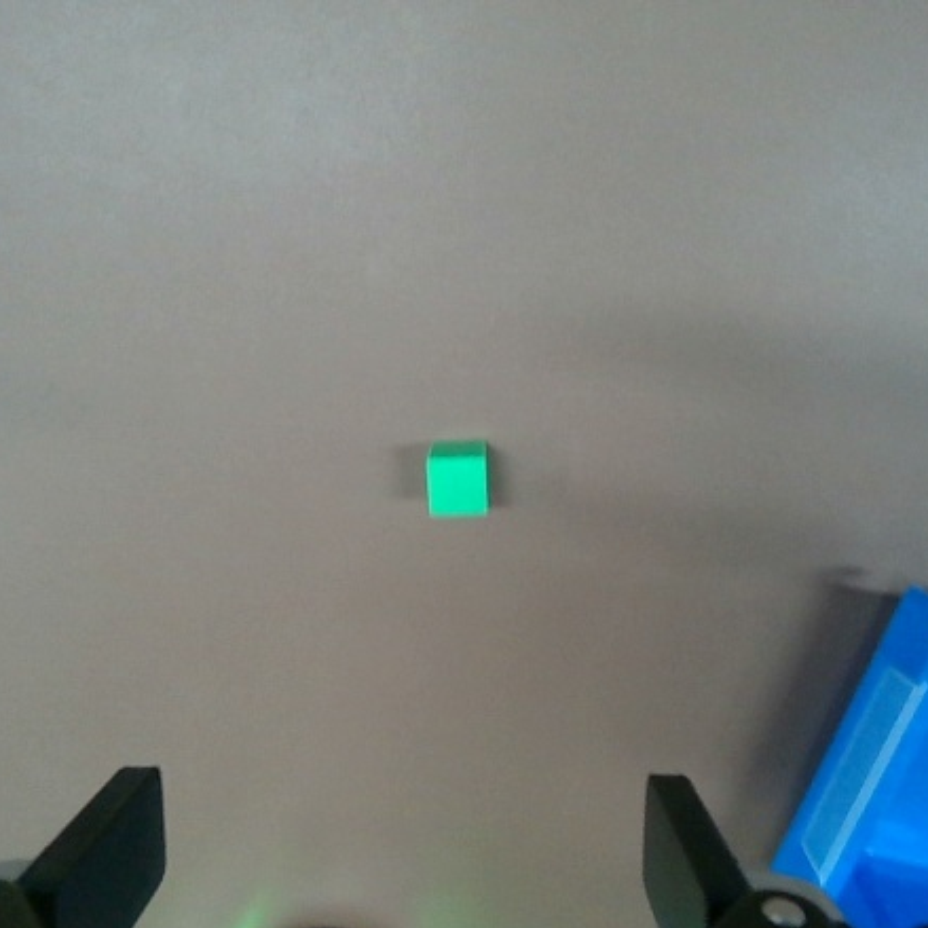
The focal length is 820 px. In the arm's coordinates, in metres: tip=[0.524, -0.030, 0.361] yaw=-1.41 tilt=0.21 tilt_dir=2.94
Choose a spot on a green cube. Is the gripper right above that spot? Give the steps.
Green cube: pixel (457, 466)
Going straight down, the gripper lands at: (481, 461)
Offset right in the picture ≈ -0.015 m
Offset up in the picture ≈ -0.004 m
Picture right, in the arm's axes = (cos(yaw), sin(yaw)) = (cos(-1.41), sin(-1.41)) = (0.160, -0.987)
Picture up, in the arm's axes = (-sin(yaw), cos(yaw)) = (0.987, 0.160)
Move = offset right * picture right + offset up * picture up = -0.015 * (0.160, -0.987) + (-0.004) * (0.987, 0.160) = (-0.006, 0.014) m
Target = tip + move = (0.524, -0.030) + (-0.006, 0.014) = (0.518, -0.016) m
Length of the move = sqrt((-0.006)^2 + 0.014^2) = 0.015 m
Lined up (within 0.02 m)? 0.015 < 0.02, so yes
